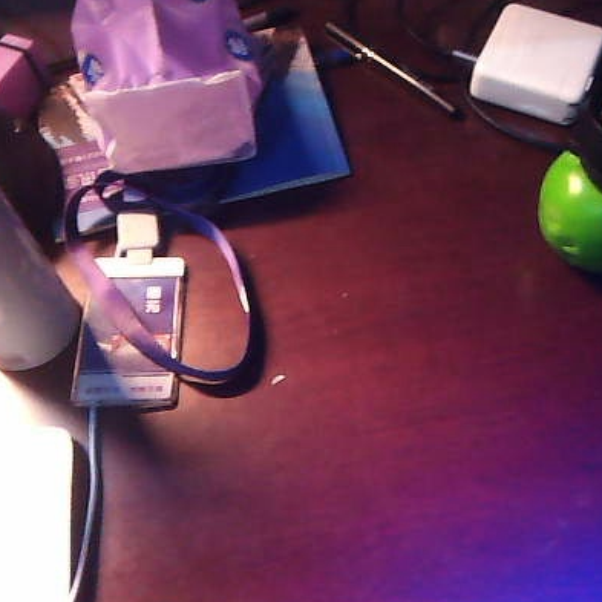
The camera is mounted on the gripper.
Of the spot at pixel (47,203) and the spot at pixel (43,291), the spot at pixel (47,203) is lower.
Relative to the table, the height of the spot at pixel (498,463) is 0.0 centimetres.
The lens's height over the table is 37.7 centimetres.
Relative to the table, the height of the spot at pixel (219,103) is 6.8 centimetres.
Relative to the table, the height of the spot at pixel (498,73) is 2.9 centimetres.
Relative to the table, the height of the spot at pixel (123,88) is 8.8 centimetres.
